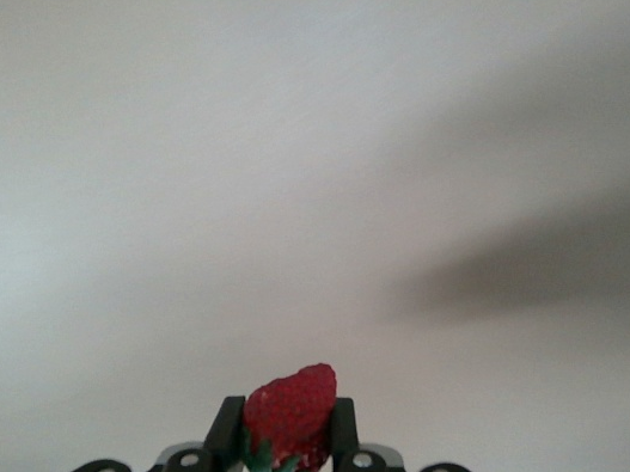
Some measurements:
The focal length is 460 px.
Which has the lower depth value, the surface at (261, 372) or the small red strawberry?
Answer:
the small red strawberry
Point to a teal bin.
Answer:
I'd need a view that shows the teal bin, and this one doesn't.
